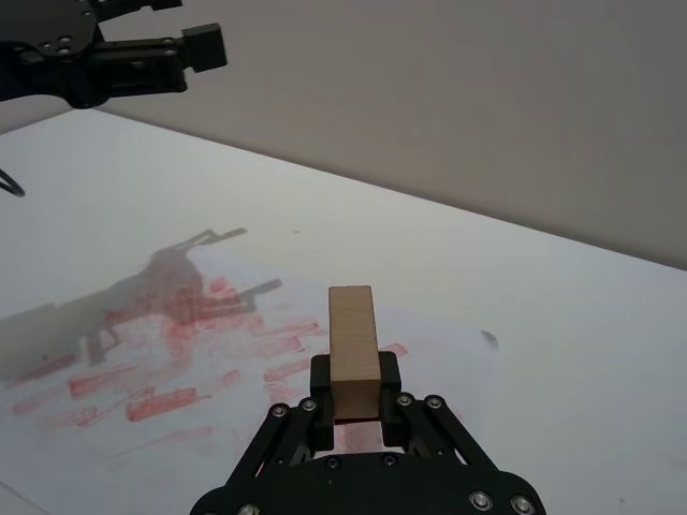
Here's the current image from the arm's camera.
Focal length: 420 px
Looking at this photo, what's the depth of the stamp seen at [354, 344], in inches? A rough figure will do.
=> 6 inches
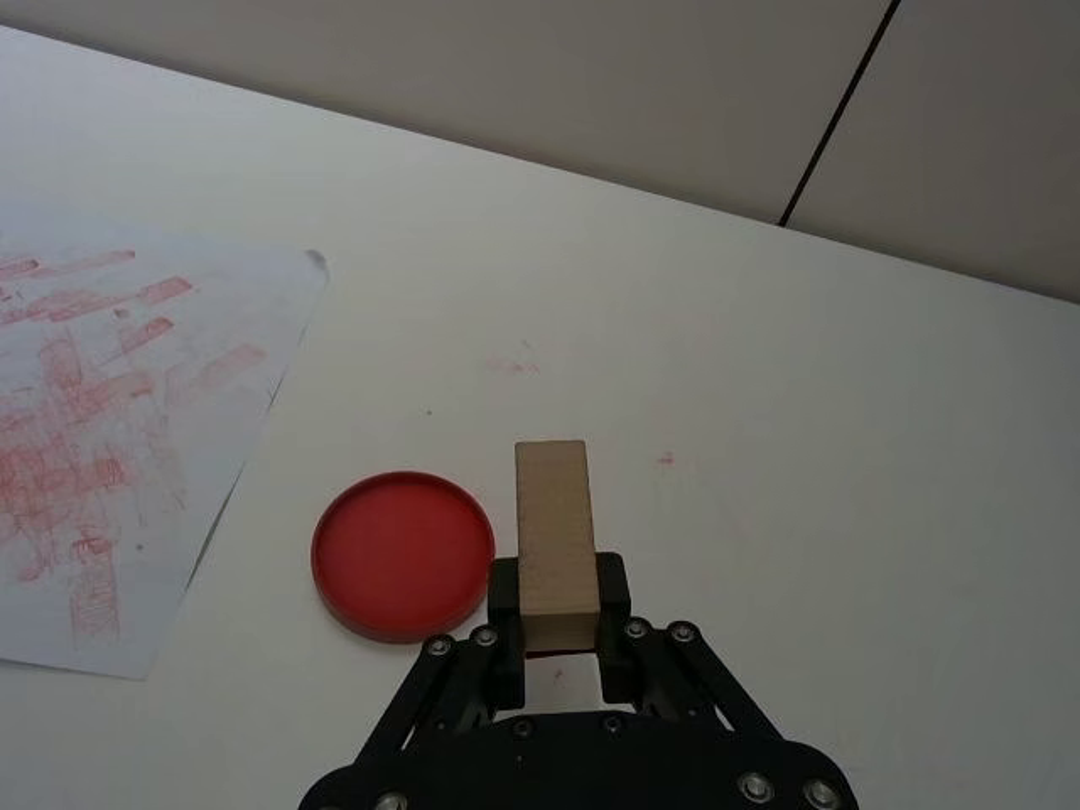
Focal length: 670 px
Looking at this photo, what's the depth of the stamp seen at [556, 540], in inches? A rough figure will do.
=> 6 inches
